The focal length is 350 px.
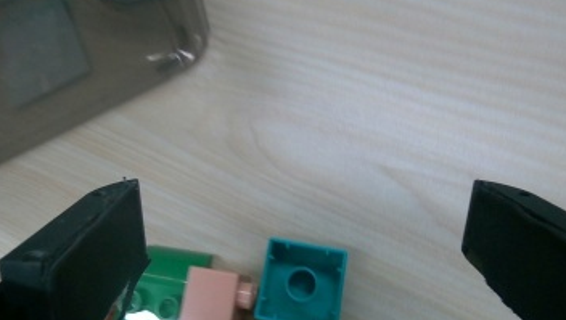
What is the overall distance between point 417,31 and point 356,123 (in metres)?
0.07

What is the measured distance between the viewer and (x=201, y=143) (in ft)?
0.60

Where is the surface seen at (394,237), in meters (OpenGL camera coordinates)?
(0.052, -0.036, -0.162)

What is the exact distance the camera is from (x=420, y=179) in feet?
0.56

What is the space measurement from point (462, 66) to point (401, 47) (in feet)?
0.11

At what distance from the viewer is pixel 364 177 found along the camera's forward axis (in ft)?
0.57

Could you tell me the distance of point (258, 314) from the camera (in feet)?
0.42

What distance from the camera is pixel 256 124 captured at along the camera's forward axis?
18.6cm

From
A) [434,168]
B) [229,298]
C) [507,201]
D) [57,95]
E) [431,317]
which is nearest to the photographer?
[507,201]

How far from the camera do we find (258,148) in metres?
0.18

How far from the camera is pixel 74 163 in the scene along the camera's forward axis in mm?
185

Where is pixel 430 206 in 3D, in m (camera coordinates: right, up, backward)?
(0.069, -0.022, -0.166)

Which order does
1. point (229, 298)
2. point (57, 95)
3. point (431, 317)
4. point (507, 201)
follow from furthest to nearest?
point (57, 95), point (431, 317), point (229, 298), point (507, 201)

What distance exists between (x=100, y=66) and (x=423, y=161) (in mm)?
189

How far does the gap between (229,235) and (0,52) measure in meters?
0.19

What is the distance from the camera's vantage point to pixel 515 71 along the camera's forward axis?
187 mm

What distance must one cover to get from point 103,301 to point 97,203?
0.02 meters

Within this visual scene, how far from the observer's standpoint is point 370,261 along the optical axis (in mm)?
159

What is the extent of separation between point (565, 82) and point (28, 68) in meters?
0.30

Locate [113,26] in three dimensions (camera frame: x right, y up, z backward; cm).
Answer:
(-10.5, 8.3, -21.5)

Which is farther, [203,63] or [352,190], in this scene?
[203,63]

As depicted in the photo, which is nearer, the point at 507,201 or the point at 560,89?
the point at 507,201

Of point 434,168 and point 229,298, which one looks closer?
point 229,298
